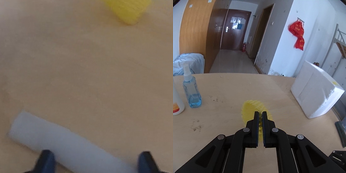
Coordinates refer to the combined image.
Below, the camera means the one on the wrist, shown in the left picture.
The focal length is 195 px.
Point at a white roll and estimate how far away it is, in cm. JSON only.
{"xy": [77, 159], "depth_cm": 12.0}
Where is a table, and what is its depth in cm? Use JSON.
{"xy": [64, 80], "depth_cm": 16.4}
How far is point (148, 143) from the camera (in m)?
0.136
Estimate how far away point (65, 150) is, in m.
0.122
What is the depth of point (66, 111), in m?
0.147
